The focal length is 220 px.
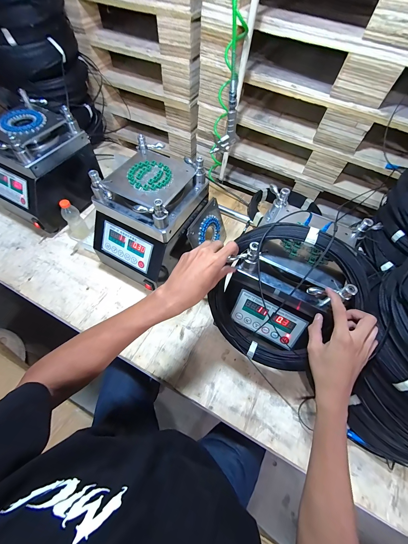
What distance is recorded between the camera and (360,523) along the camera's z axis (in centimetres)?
108.6

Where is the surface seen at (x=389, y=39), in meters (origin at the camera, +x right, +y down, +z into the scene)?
(0.437, -0.547, 0.527)

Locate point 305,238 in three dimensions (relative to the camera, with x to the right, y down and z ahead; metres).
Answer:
(0.176, -0.058, 0.387)

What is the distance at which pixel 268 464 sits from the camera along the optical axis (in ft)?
3.641

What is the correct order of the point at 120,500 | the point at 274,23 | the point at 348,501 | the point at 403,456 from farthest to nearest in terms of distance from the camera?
the point at 274,23 > the point at 403,456 > the point at 348,501 > the point at 120,500

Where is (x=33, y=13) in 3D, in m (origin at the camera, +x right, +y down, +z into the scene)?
(-0.524, -0.795, 0.688)

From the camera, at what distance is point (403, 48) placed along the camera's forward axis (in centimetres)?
52.6

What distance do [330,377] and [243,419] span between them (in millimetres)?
283

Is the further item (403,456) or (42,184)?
(42,184)

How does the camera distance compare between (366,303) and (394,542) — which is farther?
(394,542)

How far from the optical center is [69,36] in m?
0.824

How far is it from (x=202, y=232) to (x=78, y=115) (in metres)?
0.777

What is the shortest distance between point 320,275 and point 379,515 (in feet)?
1.683

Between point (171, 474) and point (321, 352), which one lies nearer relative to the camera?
point (171, 474)

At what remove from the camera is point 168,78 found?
0.841 m

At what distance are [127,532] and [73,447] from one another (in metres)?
0.136

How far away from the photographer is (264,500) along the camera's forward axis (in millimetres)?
1032

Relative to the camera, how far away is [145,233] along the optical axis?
53.5cm

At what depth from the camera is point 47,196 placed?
2.558 ft

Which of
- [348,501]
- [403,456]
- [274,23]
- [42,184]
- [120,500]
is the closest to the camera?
[120,500]

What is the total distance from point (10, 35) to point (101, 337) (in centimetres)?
102.3

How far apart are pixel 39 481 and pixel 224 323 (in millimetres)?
351

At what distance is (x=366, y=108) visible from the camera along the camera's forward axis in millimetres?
642
